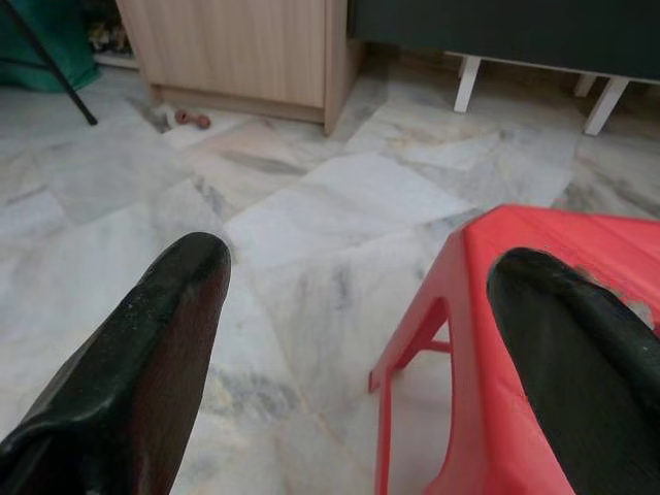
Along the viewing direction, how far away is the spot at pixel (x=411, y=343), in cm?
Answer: Approximately 51.0 cm
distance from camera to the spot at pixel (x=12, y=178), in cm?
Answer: Approximately 102.4 cm
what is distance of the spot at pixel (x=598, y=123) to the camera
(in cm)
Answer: Approximately 122.6 cm
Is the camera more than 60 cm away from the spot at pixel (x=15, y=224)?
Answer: Yep
